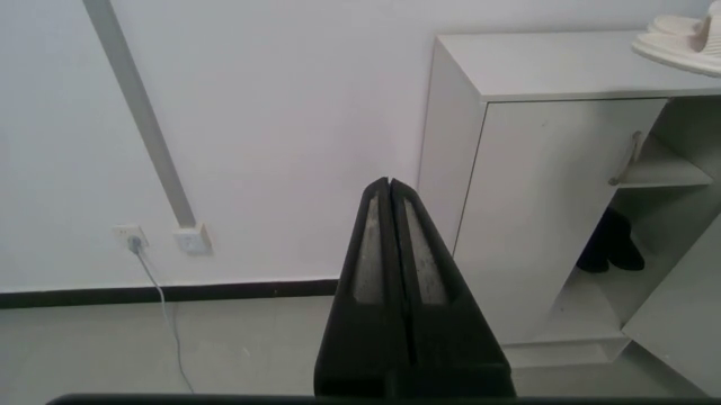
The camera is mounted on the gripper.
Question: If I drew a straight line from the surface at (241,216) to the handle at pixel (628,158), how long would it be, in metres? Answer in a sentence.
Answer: Taking depth into account, the surface at (241,216) and the handle at pixel (628,158) are 0.781 m apart.

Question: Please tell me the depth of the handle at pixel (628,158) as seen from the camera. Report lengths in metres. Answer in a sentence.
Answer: From where the picture was taken, the handle at pixel (628,158) is about 0.518 m away.

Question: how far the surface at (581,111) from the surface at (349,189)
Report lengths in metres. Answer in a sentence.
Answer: The surface at (349,189) lies at a distance from the surface at (581,111) of about 0.516 m.

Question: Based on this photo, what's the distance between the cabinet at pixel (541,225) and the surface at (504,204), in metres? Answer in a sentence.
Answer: The distance separating the cabinet at pixel (541,225) and the surface at (504,204) is roughly 0.095 m.

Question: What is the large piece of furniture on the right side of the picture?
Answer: A white cabinet.

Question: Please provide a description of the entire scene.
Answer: A white cabinet stands against a plain white wall on the right, with a cream item on top and dark items on a shelf inside. On the left, a white cable is plugged into a wall outlet beside a grey strip that runs down the wall. A dark two-fingered gripper extends into the view from the bottom centre.

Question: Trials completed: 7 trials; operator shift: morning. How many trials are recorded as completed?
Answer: The record states that 7 trials have been completed.

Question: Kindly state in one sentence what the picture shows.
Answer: The picture shows a dark gripper in front of a white wall, with a partly open white cabinet on the right and a cable plugged into an outlet on the left.

